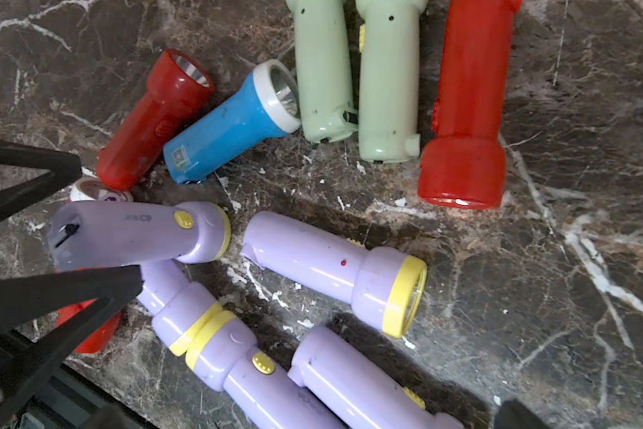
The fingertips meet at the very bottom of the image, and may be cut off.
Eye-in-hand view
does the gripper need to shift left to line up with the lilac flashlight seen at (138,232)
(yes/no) yes
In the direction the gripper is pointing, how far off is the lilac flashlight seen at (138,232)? around 5.5 in
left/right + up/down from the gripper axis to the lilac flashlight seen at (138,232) 4.2 in left; 1.1 in down
